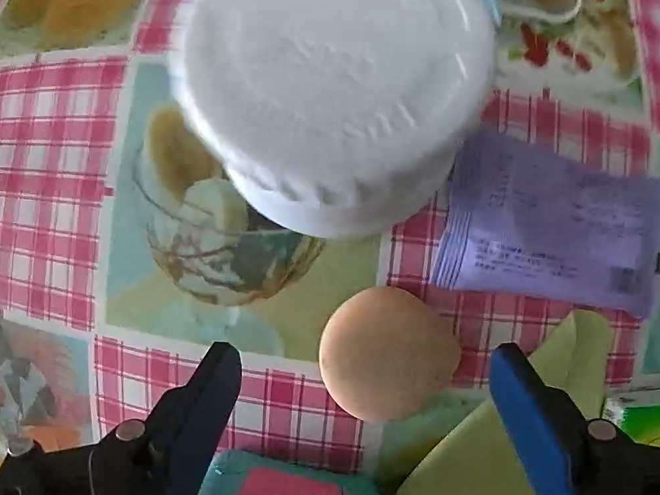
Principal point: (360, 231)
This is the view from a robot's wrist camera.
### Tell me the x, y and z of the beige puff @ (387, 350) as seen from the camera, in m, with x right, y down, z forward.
0.009, 0.038, 0.139

